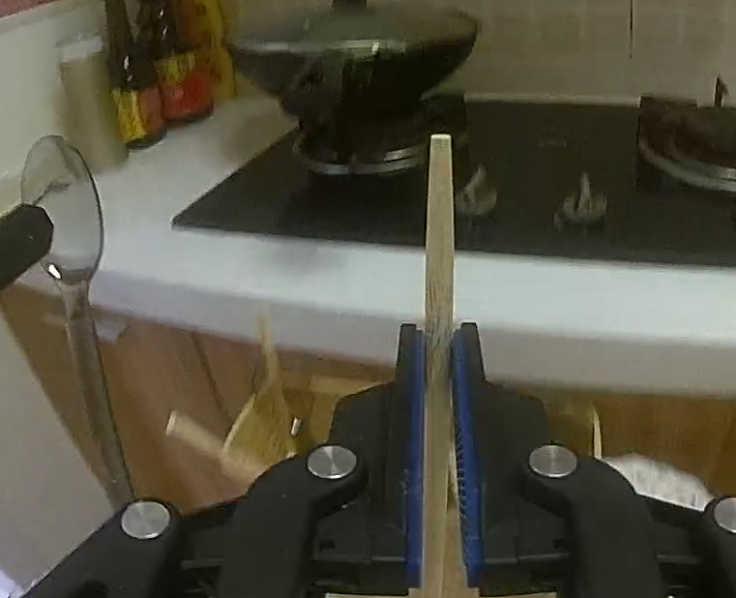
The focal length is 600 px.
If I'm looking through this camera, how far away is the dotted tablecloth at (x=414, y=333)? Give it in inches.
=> no dotted tablecloth in view
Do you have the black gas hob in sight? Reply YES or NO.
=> YES
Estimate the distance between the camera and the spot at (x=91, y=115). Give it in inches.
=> 29.1 in
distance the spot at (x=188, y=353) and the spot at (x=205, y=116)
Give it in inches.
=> 20.2 in
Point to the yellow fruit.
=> not in this picture
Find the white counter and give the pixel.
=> (x=635, y=319)
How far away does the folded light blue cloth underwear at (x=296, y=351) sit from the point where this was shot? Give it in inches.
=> folded light blue cloth underwear not visible
